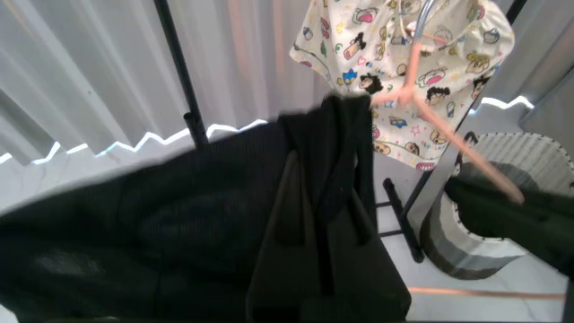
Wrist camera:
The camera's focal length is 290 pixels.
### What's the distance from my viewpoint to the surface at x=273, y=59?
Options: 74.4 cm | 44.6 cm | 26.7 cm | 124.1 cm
124.1 cm

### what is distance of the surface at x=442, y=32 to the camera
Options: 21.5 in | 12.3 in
21.5 in

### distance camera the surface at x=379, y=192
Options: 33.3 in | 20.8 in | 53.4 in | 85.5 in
53.4 in

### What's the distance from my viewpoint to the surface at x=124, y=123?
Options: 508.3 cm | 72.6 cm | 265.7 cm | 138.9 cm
138.9 cm

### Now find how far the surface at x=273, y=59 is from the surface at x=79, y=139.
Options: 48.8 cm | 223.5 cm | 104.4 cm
104.4 cm

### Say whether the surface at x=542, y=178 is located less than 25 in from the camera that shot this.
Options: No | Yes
No

